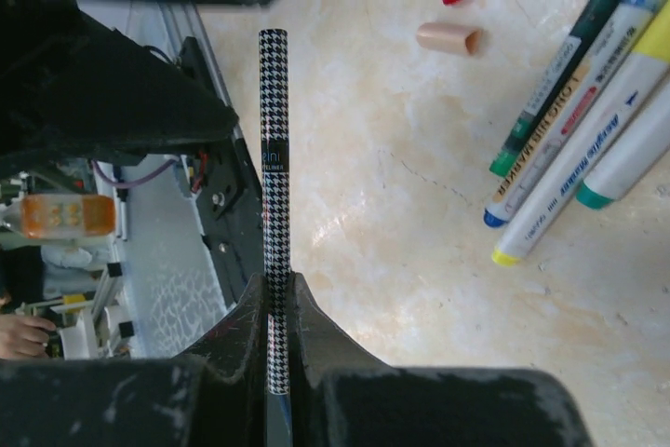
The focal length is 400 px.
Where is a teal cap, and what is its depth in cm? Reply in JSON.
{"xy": [595, 200], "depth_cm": 14.9}
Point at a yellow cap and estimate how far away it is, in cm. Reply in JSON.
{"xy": [663, 41], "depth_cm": 13.0}
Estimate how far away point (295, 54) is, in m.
0.30
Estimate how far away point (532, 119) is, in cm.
16.4
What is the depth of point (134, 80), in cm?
16.0
